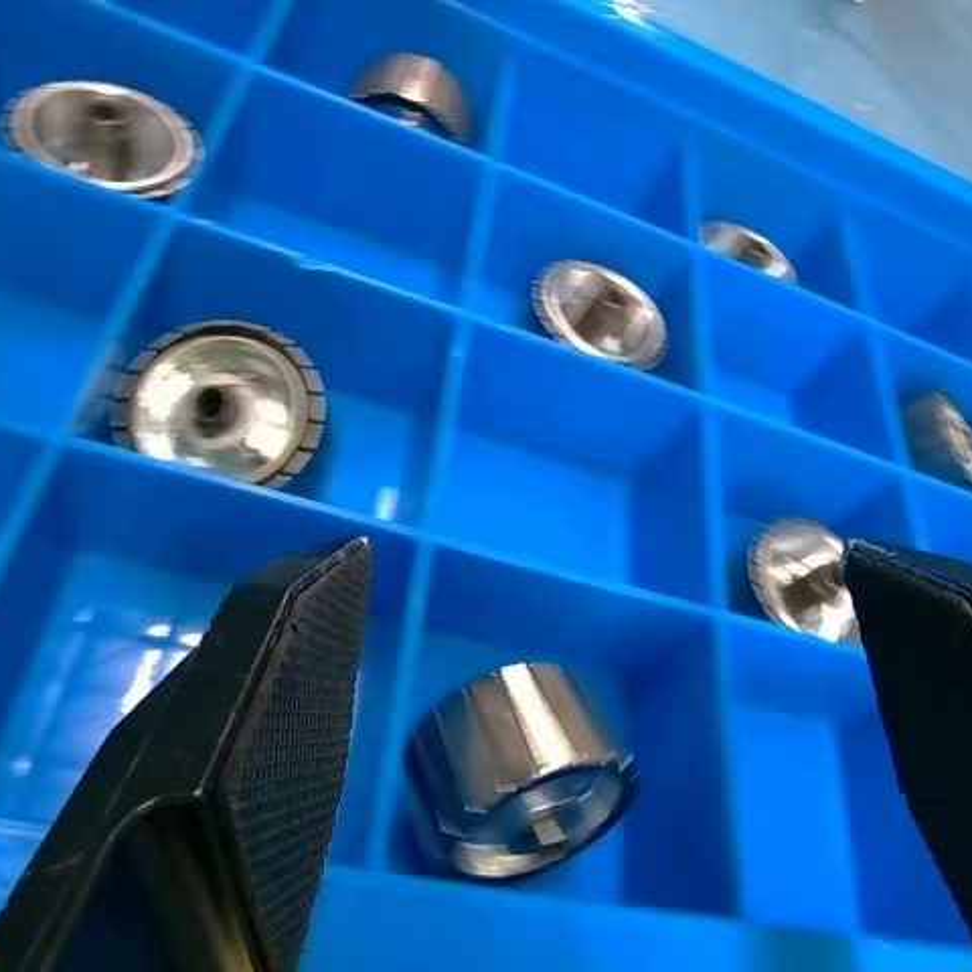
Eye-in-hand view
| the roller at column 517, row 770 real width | 3.1cm |
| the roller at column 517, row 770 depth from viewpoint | 11.9cm |
